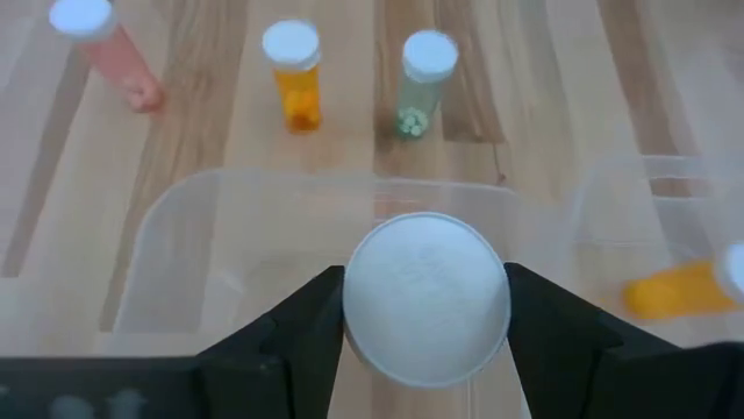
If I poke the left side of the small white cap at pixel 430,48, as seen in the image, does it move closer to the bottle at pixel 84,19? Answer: no
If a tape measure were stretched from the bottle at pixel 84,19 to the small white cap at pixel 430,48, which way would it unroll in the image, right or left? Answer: right
